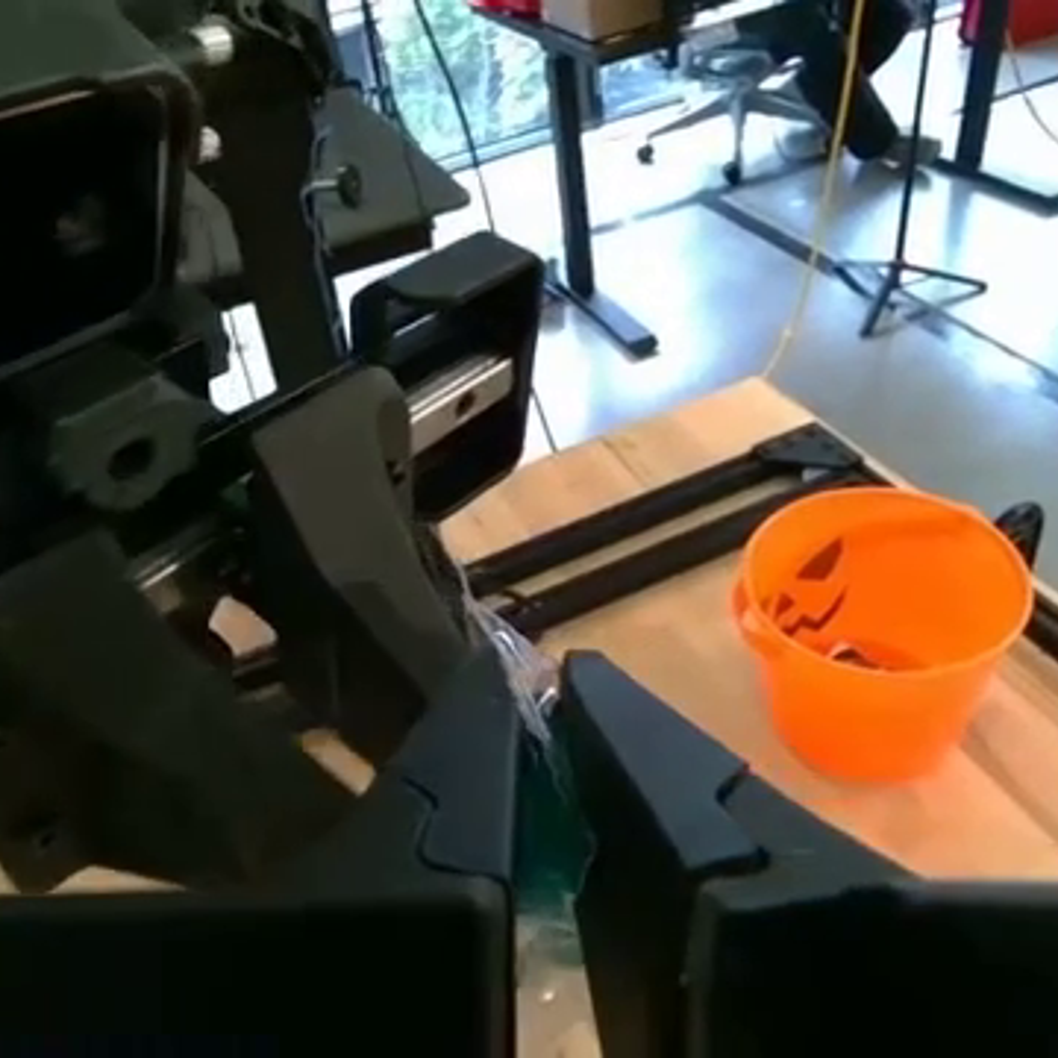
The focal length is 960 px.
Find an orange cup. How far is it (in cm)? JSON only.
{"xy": [886, 583], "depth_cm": 59.0}
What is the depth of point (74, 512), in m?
0.145
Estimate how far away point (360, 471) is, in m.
0.146
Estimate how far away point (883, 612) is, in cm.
60.1
